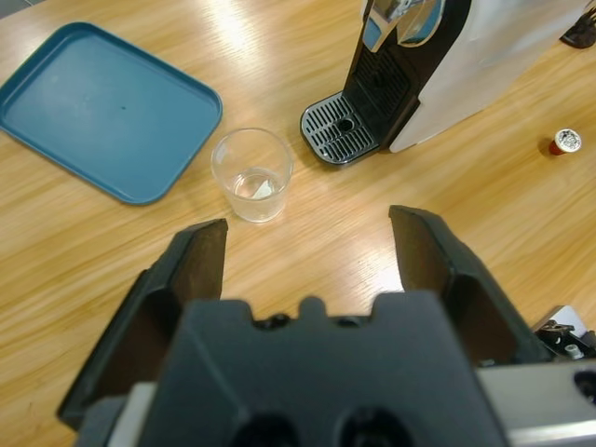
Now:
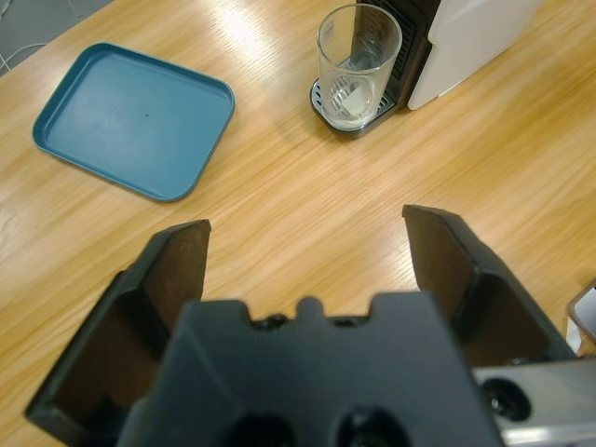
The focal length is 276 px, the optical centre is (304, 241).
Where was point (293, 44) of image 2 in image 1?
[289, 65]
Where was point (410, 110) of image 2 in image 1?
[390, 152]
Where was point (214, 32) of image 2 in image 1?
[209, 35]
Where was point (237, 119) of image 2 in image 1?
[222, 130]
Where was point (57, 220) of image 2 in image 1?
[4, 207]
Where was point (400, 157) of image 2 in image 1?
[377, 195]
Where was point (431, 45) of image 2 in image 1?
[419, 103]
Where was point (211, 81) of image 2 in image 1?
[199, 85]
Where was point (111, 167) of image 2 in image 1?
[74, 157]
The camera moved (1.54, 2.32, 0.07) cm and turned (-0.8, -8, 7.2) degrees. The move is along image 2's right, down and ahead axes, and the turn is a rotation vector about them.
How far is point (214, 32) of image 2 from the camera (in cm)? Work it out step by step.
Match in image 1: (209, 35)
Lens distortion: small
Corrected for the turn = (209, 35) rotated by (0.8, 8, -7.2) degrees = (226, 49)
Disparity in y = 49 − 32 = 17 px
Pixels from centre = 49 − 241 = -192 px
Depth = (focal length × move down − pixels from centre × move ahead) ÷ disparity = (276 × 2.32 − (-192) × 0.07) ÷ 17 = (640.32 − (-13.44)) ÷ 17 = 653.76 ÷ 17 = 38.5 cm
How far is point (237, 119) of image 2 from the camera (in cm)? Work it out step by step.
Match in image 1: (222, 130)
Lens distortion: small
Corrected for the turn = (222, 130) rotated by (0.8, 8, -7.2) degrees = (249, 138)
Disparity in y = 138 − 119 = 19 px
Pixels from centre = 138 − 241 = -103 px
Depth = (focal length × move down − pixels from centre × move ahead) ÷ disparity = (276 × 2.32 − (-103) × 0.07) ÷ 19 = (640.32 − (-7.21)) ÷ 19 = 647.53 ÷ 19 = 34.1 cm
